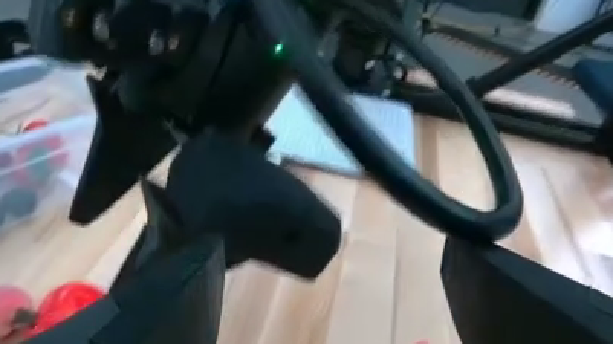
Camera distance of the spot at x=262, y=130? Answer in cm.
22.0 centimetres.
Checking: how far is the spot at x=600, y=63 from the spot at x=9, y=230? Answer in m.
Roughly 2.547 metres in a straight line.
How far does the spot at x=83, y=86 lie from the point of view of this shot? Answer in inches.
I'd estimate 16.7 inches.
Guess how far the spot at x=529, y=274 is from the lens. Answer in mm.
Around 82 millimetres.
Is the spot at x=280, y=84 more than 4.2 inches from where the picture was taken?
Yes
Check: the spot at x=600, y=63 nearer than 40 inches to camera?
No
